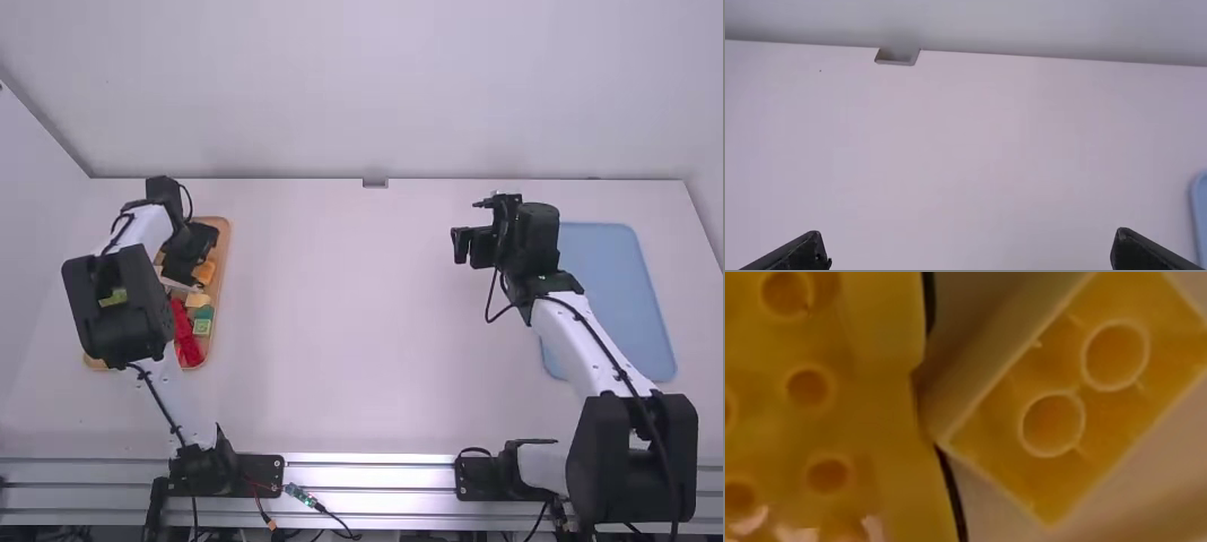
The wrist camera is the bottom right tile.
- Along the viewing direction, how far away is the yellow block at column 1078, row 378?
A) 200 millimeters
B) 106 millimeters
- B
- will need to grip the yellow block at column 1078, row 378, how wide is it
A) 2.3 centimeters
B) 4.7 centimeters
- B
